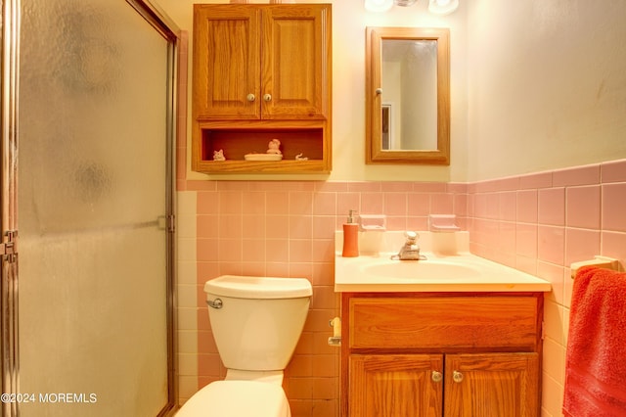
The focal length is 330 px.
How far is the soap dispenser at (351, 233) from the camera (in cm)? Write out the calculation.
Edge pixels: (350, 210), (350, 257)
Physical size: about 20.0 cm
Apparent size = 257 - 210 = 47 px
Distance from the camera = focal length * physical size / apparent size = 330 * 20.0 / 47 = 140.4 cm
